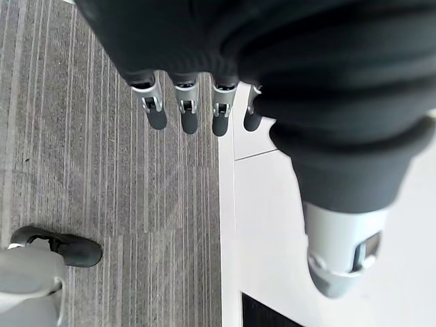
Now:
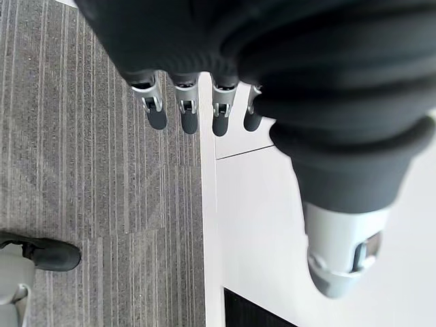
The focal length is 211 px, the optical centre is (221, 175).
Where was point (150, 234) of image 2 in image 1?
[169, 234]
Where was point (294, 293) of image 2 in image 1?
[317, 300]
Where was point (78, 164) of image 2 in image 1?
[102, 163]
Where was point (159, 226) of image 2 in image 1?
[177, 226]
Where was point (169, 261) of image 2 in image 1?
[187, 262]
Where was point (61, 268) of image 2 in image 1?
[83, 264]
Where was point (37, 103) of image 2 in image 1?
[65, 105]
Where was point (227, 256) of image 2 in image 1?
[245, 259]
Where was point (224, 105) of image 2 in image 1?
on the gripper
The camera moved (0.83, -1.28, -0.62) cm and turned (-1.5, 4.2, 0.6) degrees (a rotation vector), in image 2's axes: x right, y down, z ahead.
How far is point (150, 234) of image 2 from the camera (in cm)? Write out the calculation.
Same point in image 1: (169, 234)
Lens distortion: small
Corrected for the turn = (169, 234) rotated by (1.5, -4.2, -0.6) degrees = (153, 230)
Parallax in y = 230 − 234 = -4 px, too small to triangulate
Depth by eye ≈ 62.4 cm
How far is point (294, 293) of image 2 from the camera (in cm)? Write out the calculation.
Same point in image 1: (317, 300)
Lens distortion: small
Corrected for the turn = (317, 300) rotated by (1.5, -4.2, -0.6) degrees = (299, 288)
Parallax in x = 299 − 294 = 5 px, too small to triangulate
Depth by eye ≈ 45.5 cm
